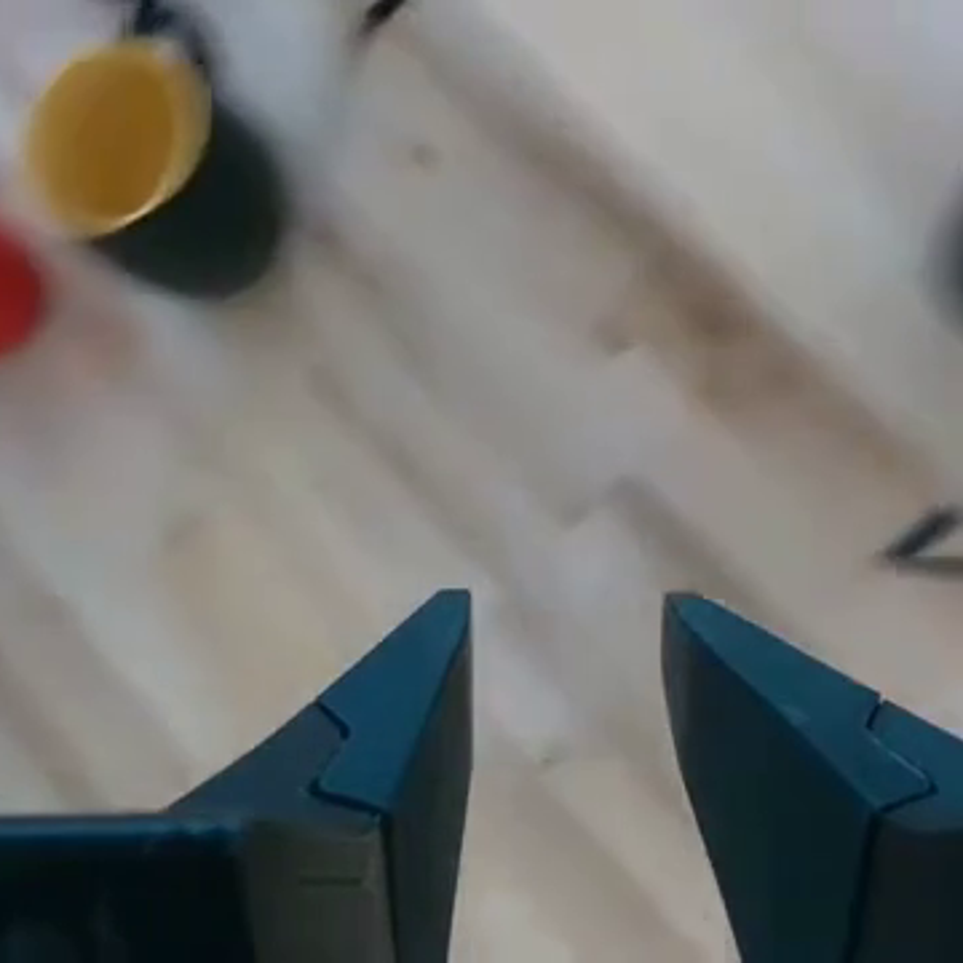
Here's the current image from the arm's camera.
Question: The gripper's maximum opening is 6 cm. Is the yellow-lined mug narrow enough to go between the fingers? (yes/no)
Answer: no

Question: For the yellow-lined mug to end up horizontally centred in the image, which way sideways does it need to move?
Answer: right

